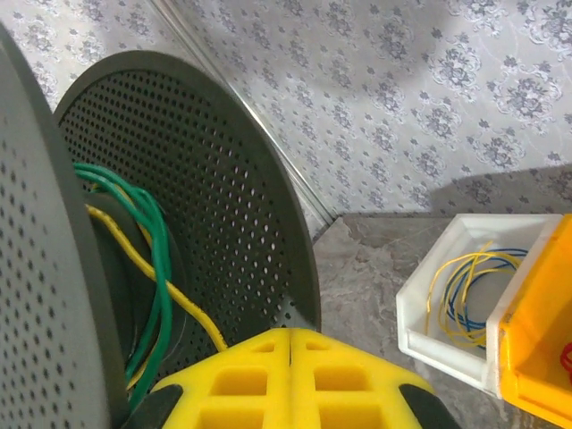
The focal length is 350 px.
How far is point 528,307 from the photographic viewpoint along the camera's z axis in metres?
0.30

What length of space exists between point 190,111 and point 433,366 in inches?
15.50

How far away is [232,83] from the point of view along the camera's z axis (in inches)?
31.29

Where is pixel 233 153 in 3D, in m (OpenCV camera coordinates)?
(-0.018, -0.021, 0.119)

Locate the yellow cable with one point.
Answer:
(192, 307)

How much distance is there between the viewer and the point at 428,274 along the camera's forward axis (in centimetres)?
41.4

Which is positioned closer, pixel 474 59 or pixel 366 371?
pixel 366 371

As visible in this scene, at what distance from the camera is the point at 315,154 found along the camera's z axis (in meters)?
0.78

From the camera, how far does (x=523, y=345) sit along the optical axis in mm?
295

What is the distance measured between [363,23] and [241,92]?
396 mm

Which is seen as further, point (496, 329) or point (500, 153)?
point (500, 153)

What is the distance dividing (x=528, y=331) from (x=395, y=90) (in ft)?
1.15

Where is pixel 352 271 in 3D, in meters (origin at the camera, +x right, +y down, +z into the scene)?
(0.121, 0.104, 0.648)

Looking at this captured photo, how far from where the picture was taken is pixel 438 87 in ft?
1.49

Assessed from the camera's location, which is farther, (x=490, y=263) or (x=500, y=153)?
(x=500, y=153)

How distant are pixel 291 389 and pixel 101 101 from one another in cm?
15.2

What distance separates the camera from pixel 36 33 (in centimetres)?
60.0

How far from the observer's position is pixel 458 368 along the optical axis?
1.102 feet
